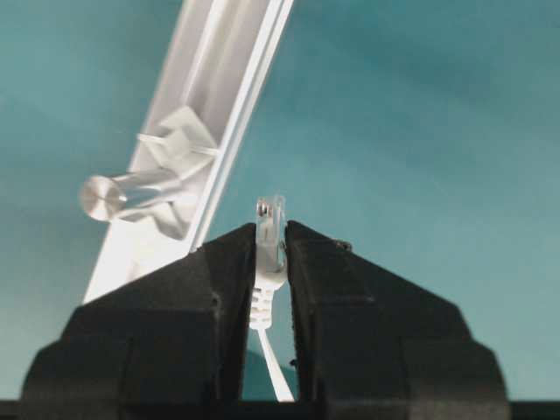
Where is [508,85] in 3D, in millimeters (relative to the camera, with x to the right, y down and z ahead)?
(85, -48, 208)

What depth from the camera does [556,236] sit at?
210 mm

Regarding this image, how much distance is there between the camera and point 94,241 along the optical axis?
23.8cm

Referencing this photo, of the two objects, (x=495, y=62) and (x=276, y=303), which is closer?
(x=495, y=62)

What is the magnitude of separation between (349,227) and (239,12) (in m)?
0.088

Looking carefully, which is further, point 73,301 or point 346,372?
point 73,301

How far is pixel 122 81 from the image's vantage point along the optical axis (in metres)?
0.230

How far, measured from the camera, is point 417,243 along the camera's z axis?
0.713ft

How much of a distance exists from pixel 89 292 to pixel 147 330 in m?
0.139

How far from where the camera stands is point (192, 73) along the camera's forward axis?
194 millimetres

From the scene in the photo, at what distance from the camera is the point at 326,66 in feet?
0.711

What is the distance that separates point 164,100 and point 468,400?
15.3cm

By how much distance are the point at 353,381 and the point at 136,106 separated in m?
0.184

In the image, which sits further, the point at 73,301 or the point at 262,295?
the point at 73,301

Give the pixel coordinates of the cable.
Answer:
[269,228]

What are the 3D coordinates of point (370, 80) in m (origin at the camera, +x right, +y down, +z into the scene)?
(0.035, -0.052, 0.215)

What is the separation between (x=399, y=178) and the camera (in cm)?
21.6

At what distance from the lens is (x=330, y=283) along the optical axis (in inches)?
3.82
